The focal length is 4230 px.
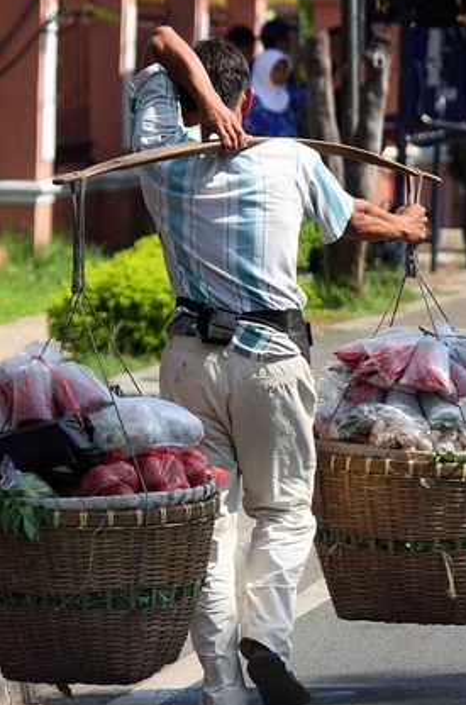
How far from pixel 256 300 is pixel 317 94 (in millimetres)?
21099

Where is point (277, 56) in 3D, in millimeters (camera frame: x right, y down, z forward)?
(332, -2230, 31875)

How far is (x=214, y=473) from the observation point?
37.4 feet

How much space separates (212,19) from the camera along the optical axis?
4731cm

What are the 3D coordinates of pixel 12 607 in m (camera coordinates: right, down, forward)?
(-0.56, 0.65, 10.82)

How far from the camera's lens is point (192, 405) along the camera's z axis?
38.6 ft

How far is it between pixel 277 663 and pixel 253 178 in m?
1.36

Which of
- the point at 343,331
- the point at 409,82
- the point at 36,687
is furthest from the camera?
the point at 409,82

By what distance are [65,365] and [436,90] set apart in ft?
82.7

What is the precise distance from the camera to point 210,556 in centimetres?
1172

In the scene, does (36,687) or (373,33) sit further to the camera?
(373,33)

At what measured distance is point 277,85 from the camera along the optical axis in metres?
31.9

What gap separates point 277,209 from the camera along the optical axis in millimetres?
11711

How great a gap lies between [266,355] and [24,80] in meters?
24.3

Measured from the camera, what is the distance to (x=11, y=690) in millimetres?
12561

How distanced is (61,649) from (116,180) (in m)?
27.7

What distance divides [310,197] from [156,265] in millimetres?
14390

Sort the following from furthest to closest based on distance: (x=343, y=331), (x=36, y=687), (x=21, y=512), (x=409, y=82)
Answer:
(x=409, y=82)
(x=343, y=331)
(x=36, y=687)
(x=21, y=512)

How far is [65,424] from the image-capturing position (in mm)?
10803

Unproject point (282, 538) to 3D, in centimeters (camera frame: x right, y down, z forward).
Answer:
(14, 52, 1191)

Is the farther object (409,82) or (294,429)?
(409,82)

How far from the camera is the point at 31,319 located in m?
30.3

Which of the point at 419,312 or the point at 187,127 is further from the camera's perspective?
the point at 419,312
